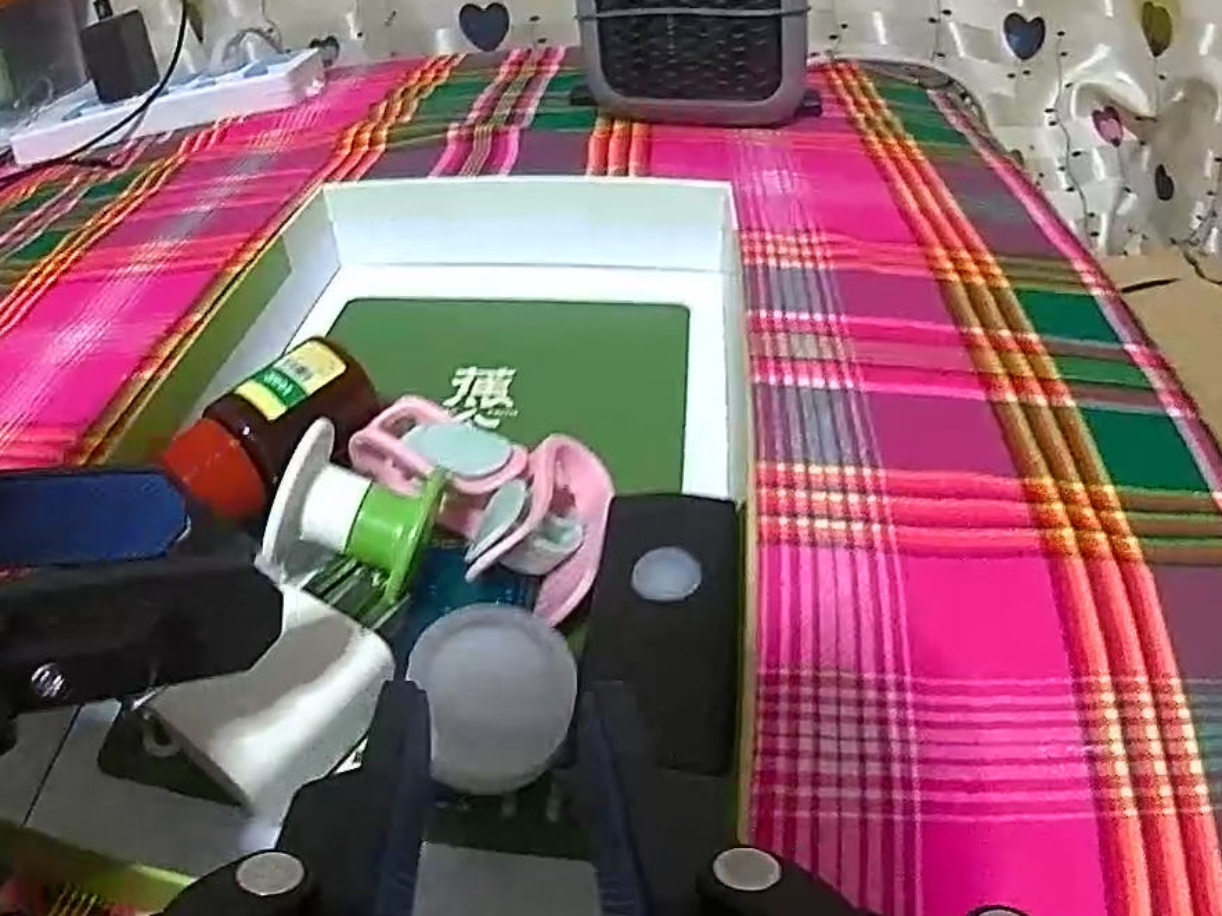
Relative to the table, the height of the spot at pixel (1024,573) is 0.0 cm.
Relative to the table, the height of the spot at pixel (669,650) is 2.4 cm.
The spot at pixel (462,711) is 2.9 cm above the table.
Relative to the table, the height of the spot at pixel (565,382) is 0.0 cm.
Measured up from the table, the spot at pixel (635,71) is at 3.1 cm.
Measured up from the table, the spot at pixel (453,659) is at 3.3 cm.
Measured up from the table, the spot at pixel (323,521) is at 2.8 cm.
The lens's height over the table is 14.4 cm.
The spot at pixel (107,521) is 5.0 cm above the table.
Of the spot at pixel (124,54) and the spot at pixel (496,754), the spot at pixel (124,54) is higher.
